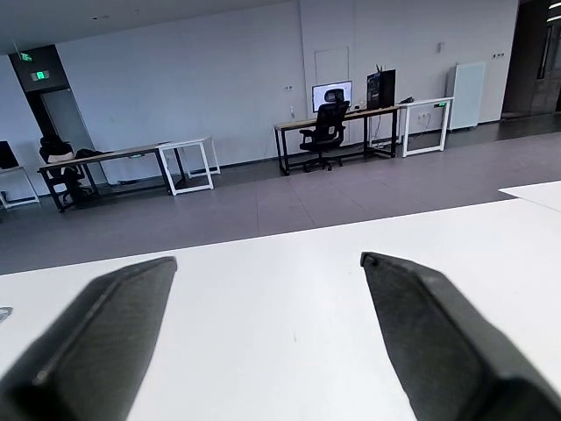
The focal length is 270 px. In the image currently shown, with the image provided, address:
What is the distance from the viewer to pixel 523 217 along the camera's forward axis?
0.429 m

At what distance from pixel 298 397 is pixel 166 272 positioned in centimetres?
19.2

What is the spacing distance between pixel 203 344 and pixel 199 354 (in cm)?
1.3

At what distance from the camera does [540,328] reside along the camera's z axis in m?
0.248

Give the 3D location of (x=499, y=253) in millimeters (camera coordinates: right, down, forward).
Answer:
(295, 33, 355)

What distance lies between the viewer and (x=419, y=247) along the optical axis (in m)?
0.397

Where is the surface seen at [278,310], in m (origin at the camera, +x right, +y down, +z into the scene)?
(0.000, 0.097, 0.319)

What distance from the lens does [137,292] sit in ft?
0.244

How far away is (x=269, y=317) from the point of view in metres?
0.311

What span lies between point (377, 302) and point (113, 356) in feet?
0.263

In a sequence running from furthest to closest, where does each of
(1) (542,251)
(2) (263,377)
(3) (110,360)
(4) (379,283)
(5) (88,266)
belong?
(5) (88,266)
(1) (542,251)
(2) (263,377)
(4) (379,283)
(3) (110,360)

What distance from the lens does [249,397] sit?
0.230 meters

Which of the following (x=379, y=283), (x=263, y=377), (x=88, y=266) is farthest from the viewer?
(x=88, y=266)

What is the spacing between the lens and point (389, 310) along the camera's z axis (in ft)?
0.274

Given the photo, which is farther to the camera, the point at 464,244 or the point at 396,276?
the point at 464,244

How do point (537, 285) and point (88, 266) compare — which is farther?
point (88, 266)

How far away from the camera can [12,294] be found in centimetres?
44.1

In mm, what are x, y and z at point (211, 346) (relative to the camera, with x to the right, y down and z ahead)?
(-71, 125, 286)

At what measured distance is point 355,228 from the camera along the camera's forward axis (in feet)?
1.565

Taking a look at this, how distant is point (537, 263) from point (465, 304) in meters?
0.387

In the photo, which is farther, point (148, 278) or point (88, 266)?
point (88, 266)

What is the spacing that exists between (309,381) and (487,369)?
8.50 inches

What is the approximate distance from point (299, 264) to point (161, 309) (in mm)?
319
